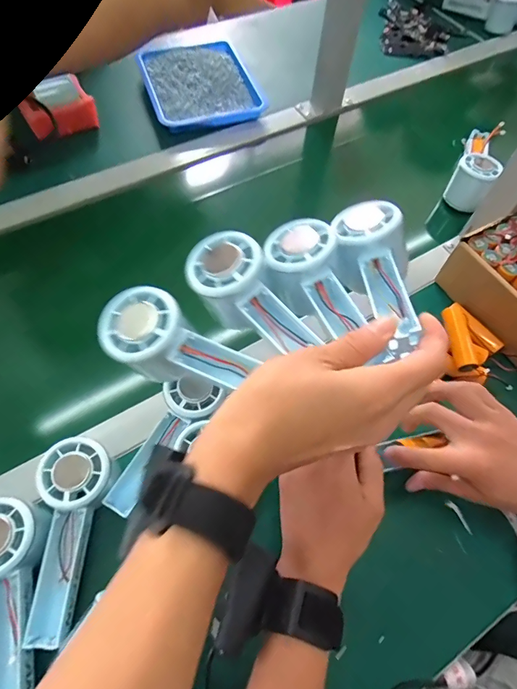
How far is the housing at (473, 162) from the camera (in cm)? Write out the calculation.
Edges: (501, 121), (465, 213)
Actual span ≈ 14.1 cm
Span in the image = √((501 − 465)² + (213 − 121)²) = 99 px
Focal length ≈ 400 px
Depth = focal length × actual span ÷ span in the image = 400 × 14.1 ÷ 99 = 57.0 cm
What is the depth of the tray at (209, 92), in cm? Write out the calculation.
Edges: (148, 95), (251, 79)
Actual span ≈ 17.3 cm
Span in the image = √((251 − 148)² + (95 − 79)²) = 104 px
Depth = focal length × actual span ÷ span in the image = 400 × 17.3 ÷ 104 = 66.5 cm
